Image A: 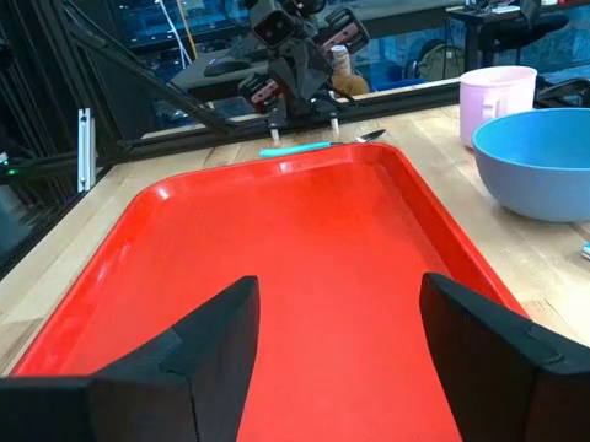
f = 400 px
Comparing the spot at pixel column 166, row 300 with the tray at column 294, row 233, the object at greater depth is the tray at column 294, row 233.
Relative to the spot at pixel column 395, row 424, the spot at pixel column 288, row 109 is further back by 47 centimetres.
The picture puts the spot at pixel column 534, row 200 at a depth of 33 centimetres.
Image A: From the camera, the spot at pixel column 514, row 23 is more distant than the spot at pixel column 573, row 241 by 231 centimetres.
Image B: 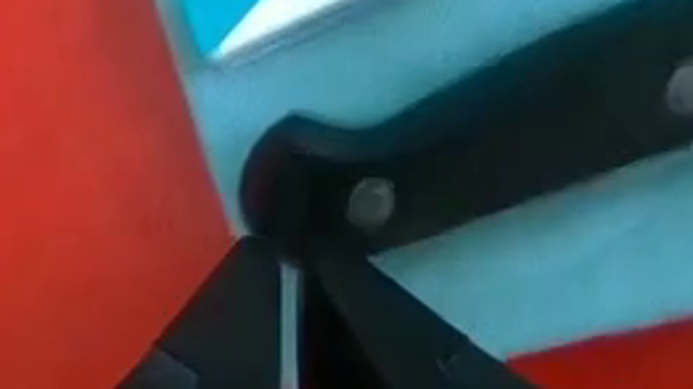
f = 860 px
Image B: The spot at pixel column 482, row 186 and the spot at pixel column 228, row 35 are 4 centimetres apart.
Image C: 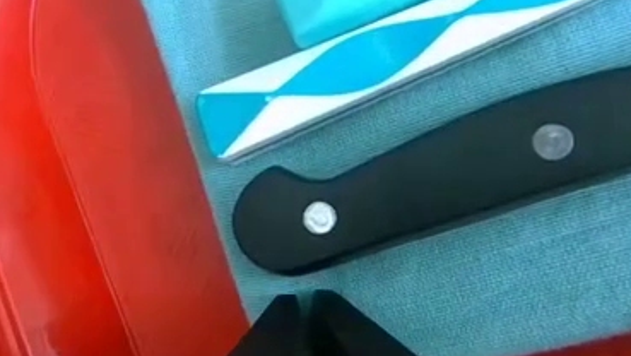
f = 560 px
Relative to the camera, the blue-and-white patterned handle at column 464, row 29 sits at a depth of 11 centimetres.
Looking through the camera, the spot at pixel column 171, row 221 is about 11 centimetres away.
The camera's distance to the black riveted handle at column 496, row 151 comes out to 10 centimetres.
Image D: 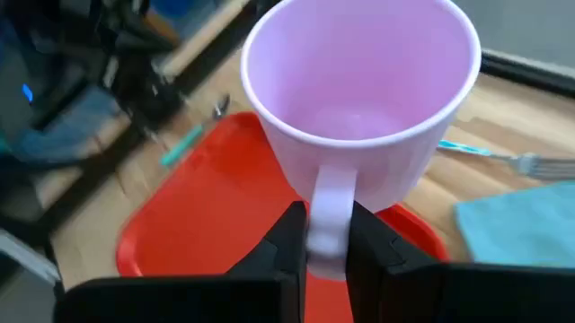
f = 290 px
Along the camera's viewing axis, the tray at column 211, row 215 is 48 centimetres out.
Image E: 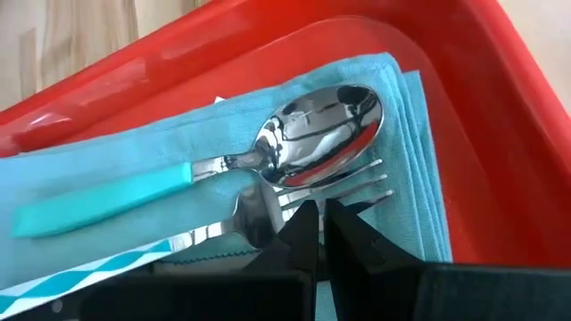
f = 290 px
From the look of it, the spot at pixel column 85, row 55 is 19 centimetres from the camera.
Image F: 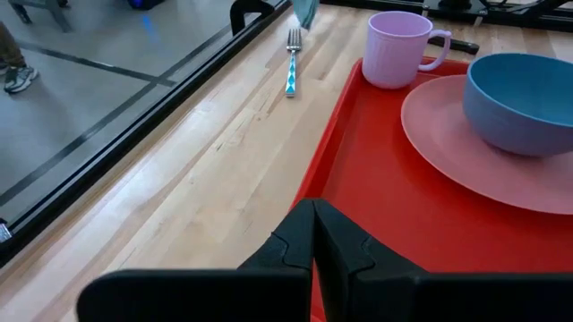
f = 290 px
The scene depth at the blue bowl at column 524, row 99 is 40 centimetres.
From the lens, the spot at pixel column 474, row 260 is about 27 centimetres away.
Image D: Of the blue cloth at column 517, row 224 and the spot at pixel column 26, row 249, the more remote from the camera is the spot at pixel column 26, row 249.
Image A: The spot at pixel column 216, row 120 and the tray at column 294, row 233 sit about 39 centimetres from each other.
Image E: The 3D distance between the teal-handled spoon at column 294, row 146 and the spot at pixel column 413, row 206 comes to 5 centimetres.
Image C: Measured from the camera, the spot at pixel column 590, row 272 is 11 centimetres away.
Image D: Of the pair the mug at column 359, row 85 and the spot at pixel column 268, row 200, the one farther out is the spot at pixel column 268, row 200.
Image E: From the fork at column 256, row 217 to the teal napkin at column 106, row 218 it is 8 centimetres.
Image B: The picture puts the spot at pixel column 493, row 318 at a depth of 11 centimetres.
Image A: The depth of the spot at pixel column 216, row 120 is 72 centimetres.
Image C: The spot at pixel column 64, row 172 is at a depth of 12 centimetres.
